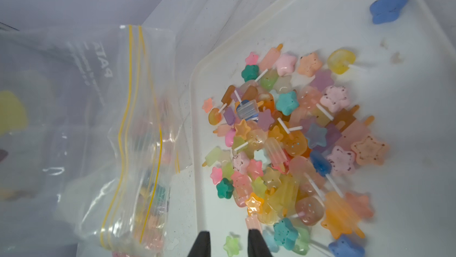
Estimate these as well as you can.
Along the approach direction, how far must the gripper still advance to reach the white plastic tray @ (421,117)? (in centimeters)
about 7 cm
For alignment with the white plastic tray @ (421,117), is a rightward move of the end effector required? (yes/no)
yes
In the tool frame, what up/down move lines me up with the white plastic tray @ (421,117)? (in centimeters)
up by 4 cm
